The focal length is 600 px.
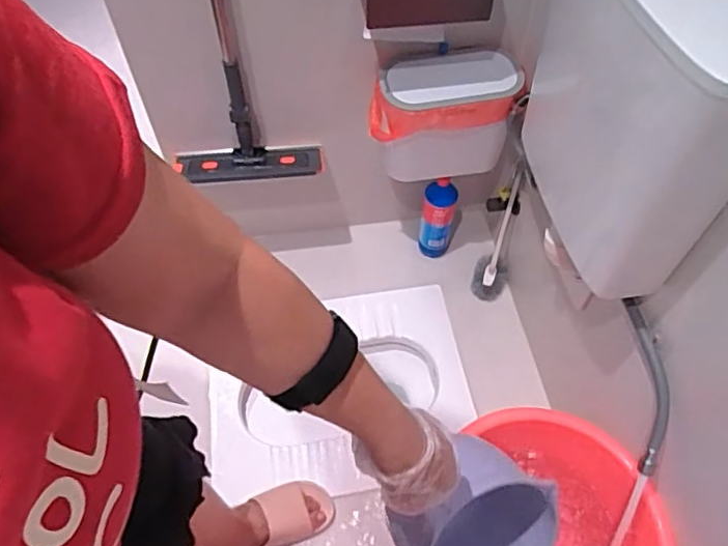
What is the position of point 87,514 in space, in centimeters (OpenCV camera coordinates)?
(-8.8, 7.7, 20.3)

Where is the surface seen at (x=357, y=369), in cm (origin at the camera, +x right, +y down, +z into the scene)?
(-0.3, 6.5, 41.6)

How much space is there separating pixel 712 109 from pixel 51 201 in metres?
0.97

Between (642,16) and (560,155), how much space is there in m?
0.65

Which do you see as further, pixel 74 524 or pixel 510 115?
pixel 510 115

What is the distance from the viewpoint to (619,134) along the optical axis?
1070 mm

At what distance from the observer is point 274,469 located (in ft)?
4.02

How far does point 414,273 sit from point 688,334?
783 millimetres

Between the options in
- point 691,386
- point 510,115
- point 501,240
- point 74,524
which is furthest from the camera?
point 501,240

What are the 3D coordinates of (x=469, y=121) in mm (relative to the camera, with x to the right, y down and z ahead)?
(197, -282, 1074)

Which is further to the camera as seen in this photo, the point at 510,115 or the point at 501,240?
the point at 501,240

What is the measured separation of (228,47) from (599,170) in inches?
29.11

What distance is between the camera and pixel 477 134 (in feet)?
3.65

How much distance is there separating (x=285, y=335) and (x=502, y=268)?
1.11m

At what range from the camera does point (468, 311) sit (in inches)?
56.66

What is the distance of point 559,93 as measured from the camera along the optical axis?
1.08 m

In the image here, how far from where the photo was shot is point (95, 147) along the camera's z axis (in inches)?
9.02

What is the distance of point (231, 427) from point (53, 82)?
1.15 metres

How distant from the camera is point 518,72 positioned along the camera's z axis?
1.10m

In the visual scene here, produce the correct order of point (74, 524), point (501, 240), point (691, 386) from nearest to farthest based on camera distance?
point (74, 524) → point (691, 386) → point (501, 240)

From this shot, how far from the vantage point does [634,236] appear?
110.2cm

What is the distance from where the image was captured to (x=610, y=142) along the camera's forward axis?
1092 millimetres
